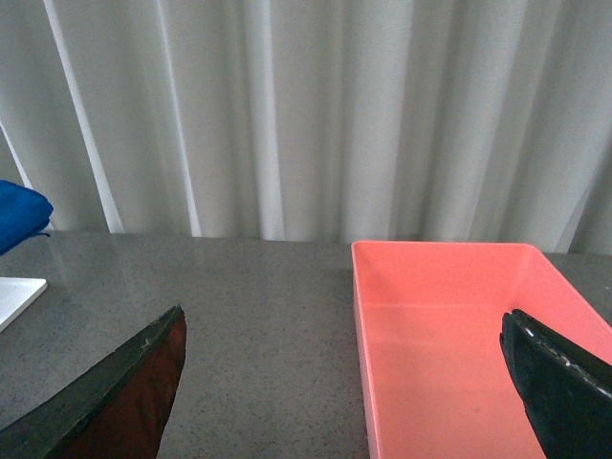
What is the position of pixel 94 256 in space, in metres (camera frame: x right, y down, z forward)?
(-0.378, 0.040, 0.674)

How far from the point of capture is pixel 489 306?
1.791ft

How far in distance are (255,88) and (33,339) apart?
18.69 inches

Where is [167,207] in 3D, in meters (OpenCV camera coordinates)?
(-0.274, -0.052, 0.752)

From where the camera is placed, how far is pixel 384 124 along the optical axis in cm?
59.2

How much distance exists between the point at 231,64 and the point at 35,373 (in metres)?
0.50

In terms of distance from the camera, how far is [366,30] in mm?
536

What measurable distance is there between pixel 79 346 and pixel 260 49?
48.0 cm

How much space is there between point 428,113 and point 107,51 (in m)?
0.51

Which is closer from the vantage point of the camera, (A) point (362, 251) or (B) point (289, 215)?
(A) point (362, 251)

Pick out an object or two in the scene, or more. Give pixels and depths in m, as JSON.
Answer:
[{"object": "empty bin", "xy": [450, 335], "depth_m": 0.498}, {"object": "tray", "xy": [16, 292], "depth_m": 0.571}]

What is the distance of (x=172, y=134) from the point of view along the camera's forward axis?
0.65 metres

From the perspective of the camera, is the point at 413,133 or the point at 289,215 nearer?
the point at 413,133

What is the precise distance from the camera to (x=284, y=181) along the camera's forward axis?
65.2 cm

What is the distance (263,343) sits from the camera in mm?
492

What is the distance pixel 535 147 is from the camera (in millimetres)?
623

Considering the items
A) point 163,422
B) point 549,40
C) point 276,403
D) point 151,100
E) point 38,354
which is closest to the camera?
point 163,422

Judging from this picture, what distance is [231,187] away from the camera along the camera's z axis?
710mm
